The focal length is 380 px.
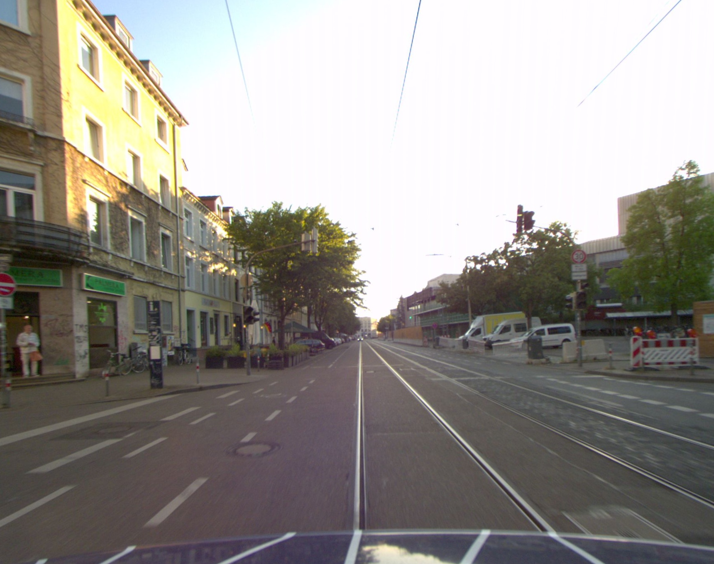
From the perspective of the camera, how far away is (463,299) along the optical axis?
141 feet

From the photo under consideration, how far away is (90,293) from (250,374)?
679 cm

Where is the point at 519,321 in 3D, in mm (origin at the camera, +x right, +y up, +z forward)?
(14602, -3705, 33677)

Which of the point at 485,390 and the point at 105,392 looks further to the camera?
the point at 105,392

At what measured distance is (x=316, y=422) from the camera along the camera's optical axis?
703 centimetres

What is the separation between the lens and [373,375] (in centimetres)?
1500

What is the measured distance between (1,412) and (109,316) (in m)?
7.05

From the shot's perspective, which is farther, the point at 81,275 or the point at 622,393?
the point at 81,275

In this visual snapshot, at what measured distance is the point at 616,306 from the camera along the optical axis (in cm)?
4838

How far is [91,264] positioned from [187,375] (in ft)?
18.5

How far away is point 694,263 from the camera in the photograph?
33.1 metres

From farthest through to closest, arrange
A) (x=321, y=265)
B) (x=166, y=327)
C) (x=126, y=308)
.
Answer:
1. (x=321, y=265)
2. (x=166, y=327)
3. (x=126, y=308)

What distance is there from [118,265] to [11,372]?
19.4 feet

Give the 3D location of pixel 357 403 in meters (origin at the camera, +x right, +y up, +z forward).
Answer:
(0.01, -3.02, 9.04)

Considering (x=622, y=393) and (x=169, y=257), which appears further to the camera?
(x=169, y=257)

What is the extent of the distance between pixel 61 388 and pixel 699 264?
48.5 metres

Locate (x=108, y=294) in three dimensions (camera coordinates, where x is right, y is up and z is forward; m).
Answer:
(-10.14, -0.58, 15.59)

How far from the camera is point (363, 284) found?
54.8 metres

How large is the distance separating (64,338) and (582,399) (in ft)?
54.1

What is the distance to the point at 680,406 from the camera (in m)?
7.46

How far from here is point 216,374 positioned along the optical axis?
16.9 meters

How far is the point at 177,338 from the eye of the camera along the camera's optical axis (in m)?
21.4

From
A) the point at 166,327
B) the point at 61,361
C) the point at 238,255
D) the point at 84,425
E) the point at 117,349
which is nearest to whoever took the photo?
the point at 84,425
